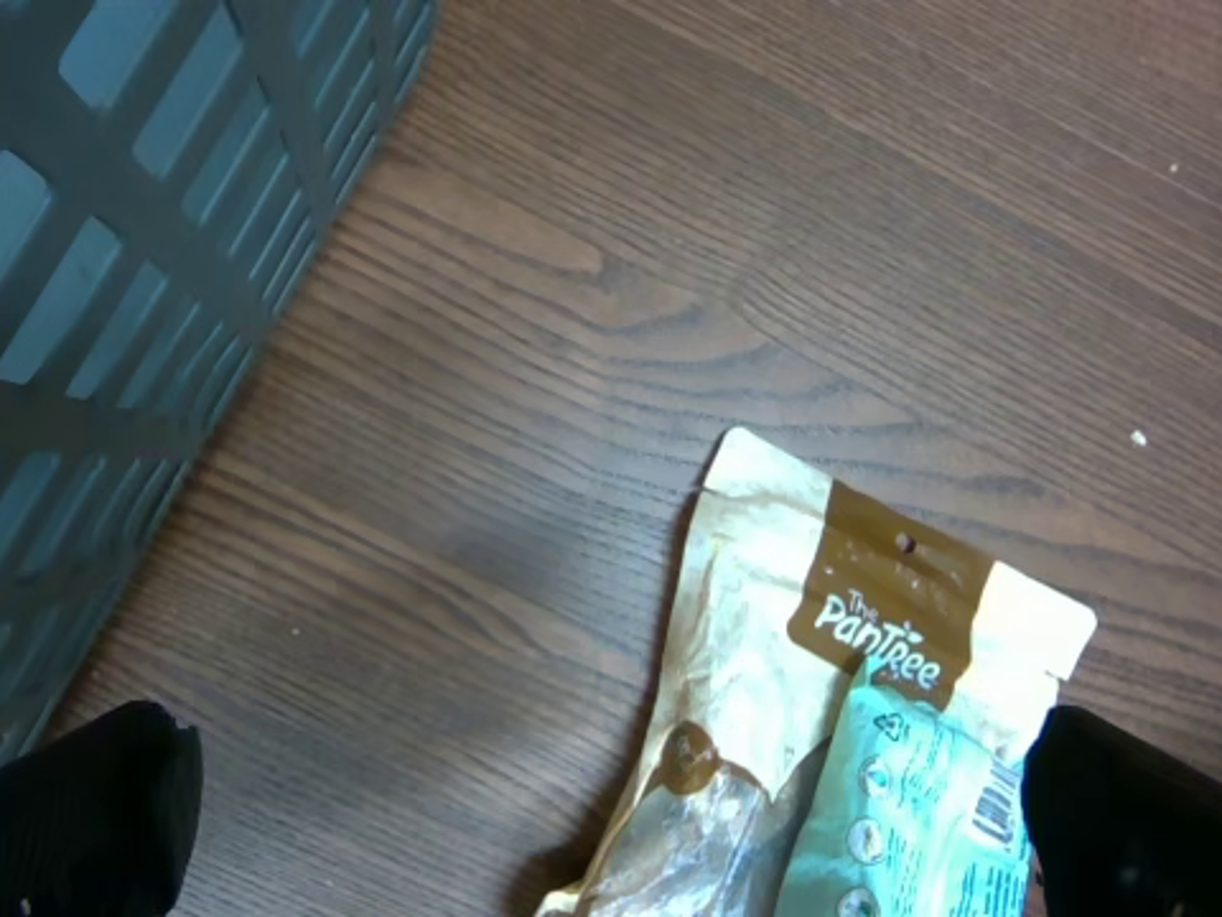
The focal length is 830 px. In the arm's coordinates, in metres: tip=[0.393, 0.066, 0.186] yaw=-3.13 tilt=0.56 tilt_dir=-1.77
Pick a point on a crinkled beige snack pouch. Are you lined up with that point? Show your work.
Crinkled beige snack pouch: pixel (826, 584)
Going straight down, the gripper lands at: (507, 606)
Gap right in the image ≈ 0.107 m
Gap up in the image ≈ 0.010 m
Image right, in the arm's axes = (cos(yaw), sin(yaw)) = (cos(-3.13), sin(-3.13)) = (-1.000, -0.012)
Image up, in the arm's axes = (-sin(yaw), cos(yaw)) = (0.012, -1.000)
Move = gap right * image right + gap up * image up = 0.107 * (-1.000, -0.012) + 0.010 * (0.012, -1.000) = (-0.107, -0.011) m
Goal = tip + move = (0.393, 0.066) + (-0.107, -0.011) = (0.286, 0.055) m
Length of the move = sqrt((-0.107)^2 + (-0.011)^2) = 0.108 m
Lined up (within 0.02 m)? 0.108 >= 0.02, so no
